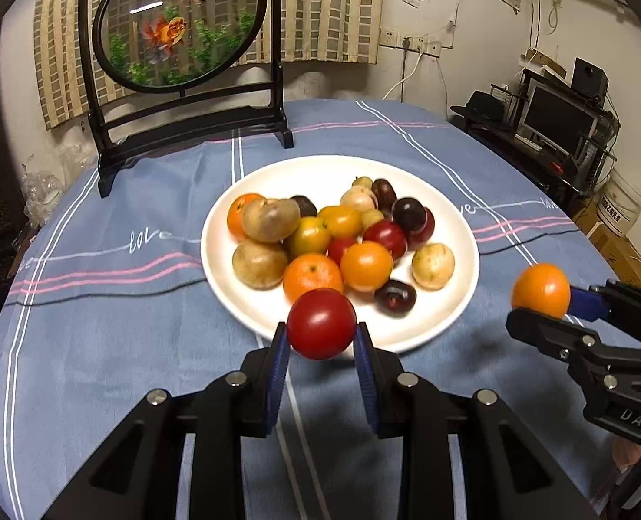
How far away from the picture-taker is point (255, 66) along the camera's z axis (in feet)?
2.712

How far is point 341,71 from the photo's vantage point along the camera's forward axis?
0.930 metres

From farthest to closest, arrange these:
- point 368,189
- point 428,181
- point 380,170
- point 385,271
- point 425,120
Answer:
point 425,120, point 428,181, point 380,170, point 368,189, point 385,271

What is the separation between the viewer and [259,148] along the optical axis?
0.422m

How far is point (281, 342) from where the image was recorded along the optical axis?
0.104 meters

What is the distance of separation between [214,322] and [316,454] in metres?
0.124

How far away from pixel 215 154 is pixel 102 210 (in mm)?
210

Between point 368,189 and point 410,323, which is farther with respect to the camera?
point 368,189

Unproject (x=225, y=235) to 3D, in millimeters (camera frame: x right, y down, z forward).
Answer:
(-88, -23, 235)

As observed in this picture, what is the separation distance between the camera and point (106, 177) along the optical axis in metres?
0.334

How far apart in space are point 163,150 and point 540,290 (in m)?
0.571

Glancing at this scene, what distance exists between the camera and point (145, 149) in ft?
1.241

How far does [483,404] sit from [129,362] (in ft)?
0.748

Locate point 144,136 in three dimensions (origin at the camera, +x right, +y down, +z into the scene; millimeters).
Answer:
(-317, -224, 367)

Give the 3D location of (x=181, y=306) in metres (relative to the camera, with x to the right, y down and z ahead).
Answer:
(-0.118, 0.039, 0.203)

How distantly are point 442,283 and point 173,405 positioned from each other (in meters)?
0.202

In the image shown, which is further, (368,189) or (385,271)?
(368,189)

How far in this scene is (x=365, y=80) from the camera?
976 mm

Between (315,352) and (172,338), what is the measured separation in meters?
0.140

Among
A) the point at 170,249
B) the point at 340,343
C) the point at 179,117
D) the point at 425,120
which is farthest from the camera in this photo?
the point at 179,117

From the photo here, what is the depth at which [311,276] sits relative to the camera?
0.606 feet

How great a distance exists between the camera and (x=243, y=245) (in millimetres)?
204

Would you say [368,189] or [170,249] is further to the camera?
[368,189]
